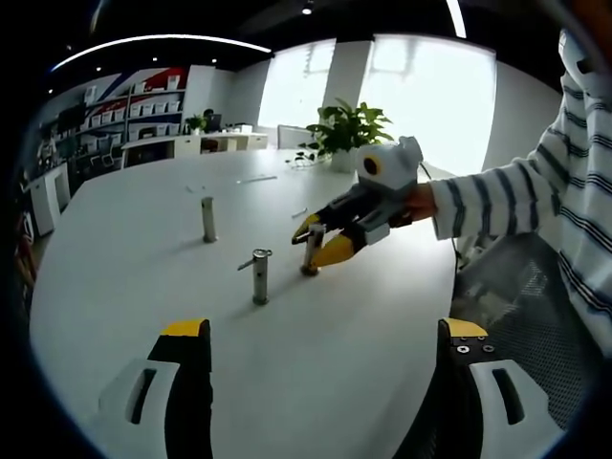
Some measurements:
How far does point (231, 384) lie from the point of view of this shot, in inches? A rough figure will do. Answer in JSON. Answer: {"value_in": 5}
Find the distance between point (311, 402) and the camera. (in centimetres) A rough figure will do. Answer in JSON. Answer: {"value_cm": 12}
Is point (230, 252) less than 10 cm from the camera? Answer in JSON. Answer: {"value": false}
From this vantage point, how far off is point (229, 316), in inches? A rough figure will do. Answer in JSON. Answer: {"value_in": 7}
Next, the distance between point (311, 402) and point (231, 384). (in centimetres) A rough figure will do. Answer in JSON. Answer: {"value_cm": 6}
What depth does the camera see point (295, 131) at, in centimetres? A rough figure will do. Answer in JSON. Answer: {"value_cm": 169}
